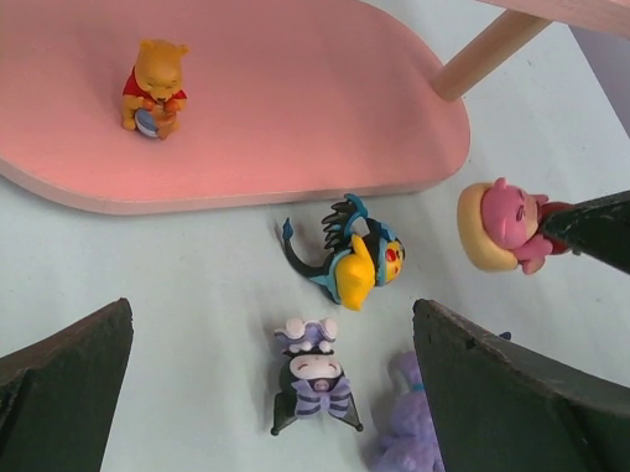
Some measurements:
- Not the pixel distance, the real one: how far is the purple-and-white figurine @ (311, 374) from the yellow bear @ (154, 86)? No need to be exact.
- ~0.17 metres
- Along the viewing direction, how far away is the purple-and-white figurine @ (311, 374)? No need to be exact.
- ~0.25 metres
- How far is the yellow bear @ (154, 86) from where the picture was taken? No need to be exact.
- ~0.24 metres
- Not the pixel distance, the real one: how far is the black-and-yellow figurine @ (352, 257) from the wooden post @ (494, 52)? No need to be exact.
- ~0.21 metres
